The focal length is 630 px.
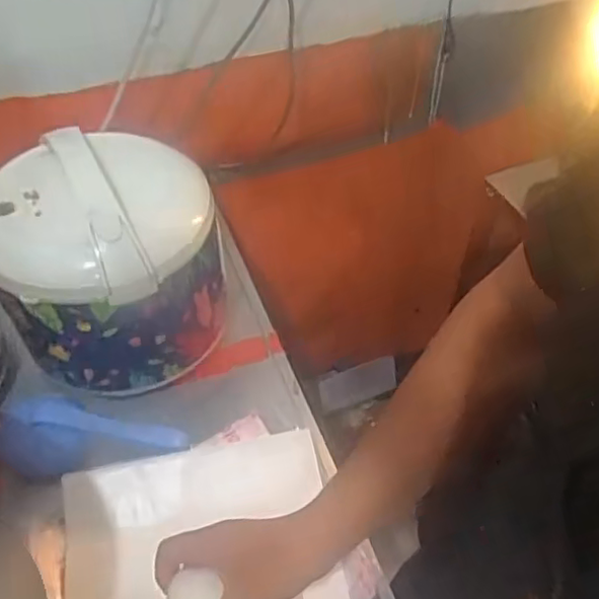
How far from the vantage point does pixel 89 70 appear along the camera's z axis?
113.3 cm

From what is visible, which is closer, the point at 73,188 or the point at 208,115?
the point at 73,188

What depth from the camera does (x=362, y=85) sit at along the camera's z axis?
3.547 feet

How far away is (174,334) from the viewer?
72.3 cm

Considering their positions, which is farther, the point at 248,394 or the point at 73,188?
the point at 248,394

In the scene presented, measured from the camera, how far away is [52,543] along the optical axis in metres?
0.640

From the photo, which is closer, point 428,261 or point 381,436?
point 381,436

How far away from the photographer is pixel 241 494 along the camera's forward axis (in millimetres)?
664

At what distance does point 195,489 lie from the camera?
2.156 feet

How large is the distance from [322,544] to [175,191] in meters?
0.440

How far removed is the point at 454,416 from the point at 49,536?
0.446 metres

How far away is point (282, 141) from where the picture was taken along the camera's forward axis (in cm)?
109.9

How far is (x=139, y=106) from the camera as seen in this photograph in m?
0.909

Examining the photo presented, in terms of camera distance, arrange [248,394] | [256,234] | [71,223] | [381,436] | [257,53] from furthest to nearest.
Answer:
[256,234], [257,53], [248,394], [71,223], [381,436]

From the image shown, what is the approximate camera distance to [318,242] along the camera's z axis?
1351 mm

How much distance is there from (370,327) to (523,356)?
3.778ft

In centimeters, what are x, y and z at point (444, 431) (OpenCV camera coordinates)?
(10.3, 9.4, 44.0)

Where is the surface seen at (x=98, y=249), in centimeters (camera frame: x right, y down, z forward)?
(-19.3, -4.7, 62.6)

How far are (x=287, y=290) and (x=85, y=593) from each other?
2.907ft

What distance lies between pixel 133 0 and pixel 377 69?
39.8cm

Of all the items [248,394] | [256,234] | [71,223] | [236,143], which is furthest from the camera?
[256,234]

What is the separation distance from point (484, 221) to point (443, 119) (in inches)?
16.36

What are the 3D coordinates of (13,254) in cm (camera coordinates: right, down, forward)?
(-27.9, -4.3, 64.0)
